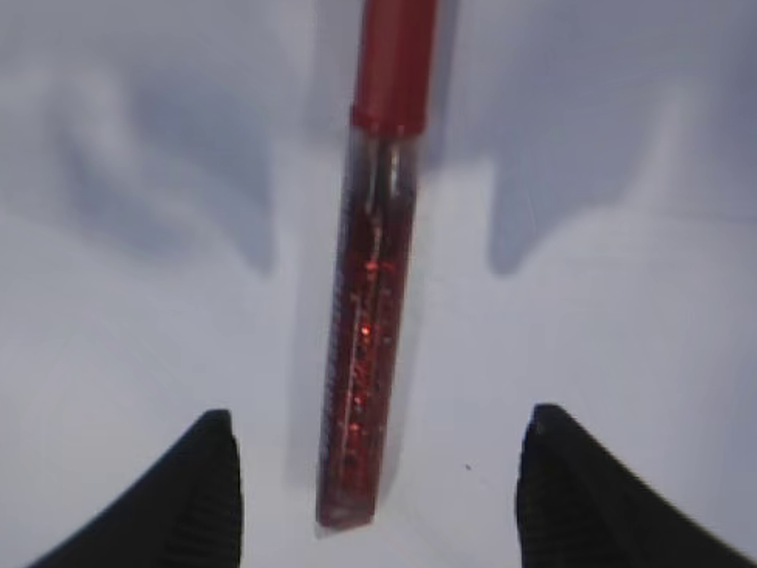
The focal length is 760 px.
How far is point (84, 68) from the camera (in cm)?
14.7
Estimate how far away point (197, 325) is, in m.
0.170
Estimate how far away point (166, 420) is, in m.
0.182
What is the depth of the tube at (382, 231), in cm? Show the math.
Physical span ≈ 1.4 cm
Endpoints: (340, 227), (412, 235)
Apparent span = √((412 - 340)² + (235 - 227)²) = 72 px
Distance from the camera = focal length × physical span / apparent span = 760 × 1.4 / 72 = 14.8 cm
